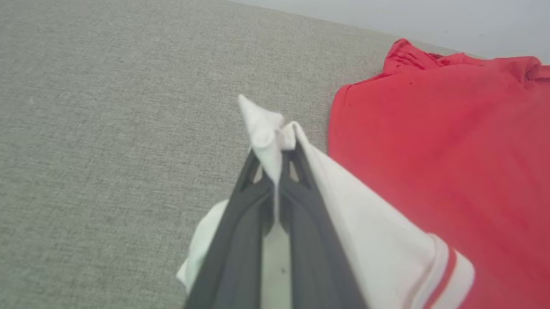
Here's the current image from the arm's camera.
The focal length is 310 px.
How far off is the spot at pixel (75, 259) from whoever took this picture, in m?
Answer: Depth: 0.148 m.
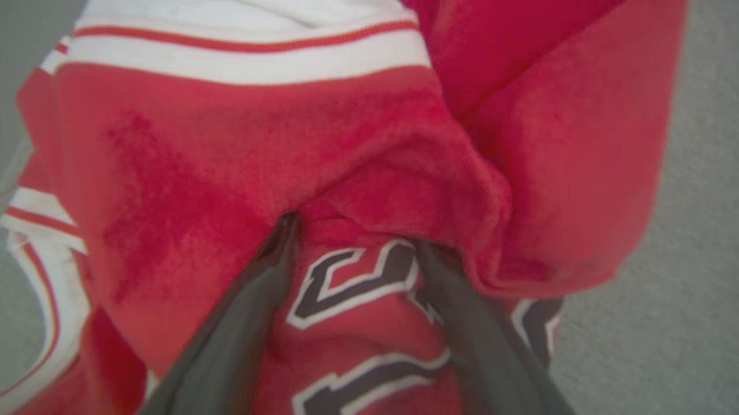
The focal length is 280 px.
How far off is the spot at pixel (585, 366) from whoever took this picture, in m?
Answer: Depth: 0.101 m.
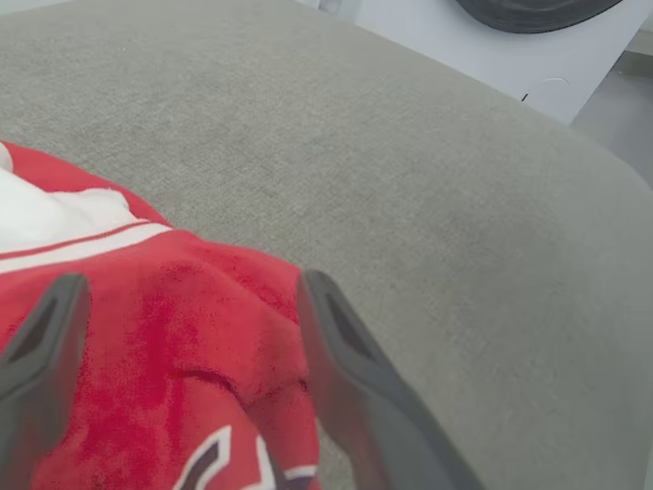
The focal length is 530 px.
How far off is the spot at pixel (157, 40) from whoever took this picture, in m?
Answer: Depth: 0.390 m.
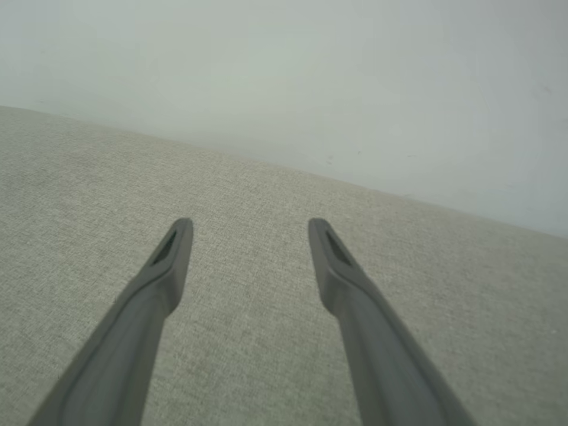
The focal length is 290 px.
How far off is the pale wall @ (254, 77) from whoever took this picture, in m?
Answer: Depth: 0.423 m.
